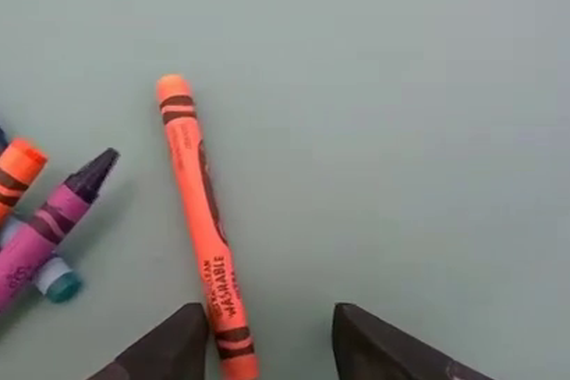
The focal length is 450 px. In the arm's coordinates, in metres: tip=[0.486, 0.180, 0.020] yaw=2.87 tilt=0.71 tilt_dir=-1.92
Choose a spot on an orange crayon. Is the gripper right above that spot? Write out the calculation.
Orange crayon: at (205, 222)
Spot straight below the gripper: (266, 330)
Error right in the image ≈ -0.016 m
Error up in the image ≈ 0.025 m
Image right, in the arm's axes = (cos(yaw), sin(yaw)) = (cos(2.87), sin(2.87)) = (-0.963, 0.268)
Image up, in the arm's axes = (-sin(yaw), cos(yaw)) = (-0.268, -0.963)
Move = error right * image right + error up * image up = -0.016 * (-0.963, 0.268) + 0.025 * (-0.268, -0.963) = (0.009, -0.028) m
Target = tip + move = (0.486, 0.180) + (0.009, -0.028) = (0.495, 0.152) m
Length of the move = sqrt(0.009^2 + (-0.028)^2) = 0.029 m
Lined up (within 0.02 m)? 0.029 >= 0.02, so no
